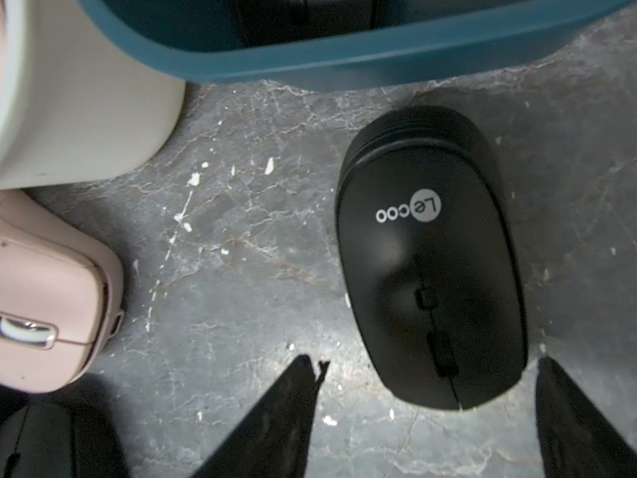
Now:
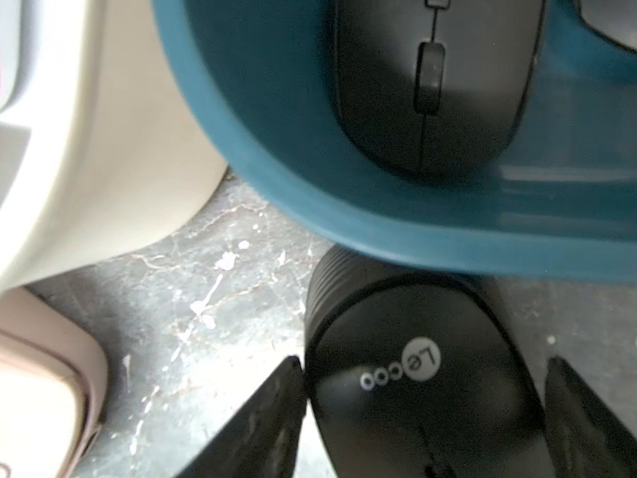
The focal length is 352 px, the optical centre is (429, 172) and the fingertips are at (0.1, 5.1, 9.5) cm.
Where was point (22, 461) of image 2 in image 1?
[64, 322]
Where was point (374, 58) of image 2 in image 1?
out of view
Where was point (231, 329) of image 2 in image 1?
[203, 230]
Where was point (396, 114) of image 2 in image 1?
[280, 29]
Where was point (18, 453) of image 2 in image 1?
[61, 316]
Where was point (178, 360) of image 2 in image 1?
[170, 259]
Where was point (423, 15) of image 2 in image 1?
out of view
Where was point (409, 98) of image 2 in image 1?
[286, 13]
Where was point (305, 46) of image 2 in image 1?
out of view
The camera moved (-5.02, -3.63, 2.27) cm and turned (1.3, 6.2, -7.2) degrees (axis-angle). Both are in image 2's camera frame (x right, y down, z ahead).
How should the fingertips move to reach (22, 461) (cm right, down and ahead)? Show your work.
In image 1: (64, 322)
Lens distortion: small
Without the rotation = (64, 322) rotated by (-1.3, -6.2, 7.2) degrees = (-50, 296)
Shift in y = 296 - 461 = -165 px
Pixels from centre = 296 - 172 = 124 px
Depth = (focal length · move down - pixels from centre · move ahead) / shift = (352 · (-3.63) - 124 · 2.27) / (-165) = (-1277.76 - 281.48) / (-165) = -1559.24 / (-165) = 9.4 cm
Right of the camera ≈ -10.9 cm
Down from the camera ≈ 7.3 cm
From the fingertips = (right, down, depth) - fingertips = (-10.9, 7.3, 9.4) - (0.1, 5.1, 9.5) = (-11.0, 2.2, -0.1) cm
If I closed now, would that point be between the fingertips? no
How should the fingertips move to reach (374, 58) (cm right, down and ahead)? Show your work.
In image 1: out of view, so can't triangulate
Depth by eye ≈ 9.3 cm
Right of the camera ≈ -1.5 cm
Down from the camera ≈ -2.8 cm
From the fingertips = (right, down, depth) - fingertips = (-1.5, -2.8, 9.3) - (0.1, 5.1, 9.5) = (-1.6, -7.9, -0.2) cm
If I closed now, would that point be between the fingertips? no
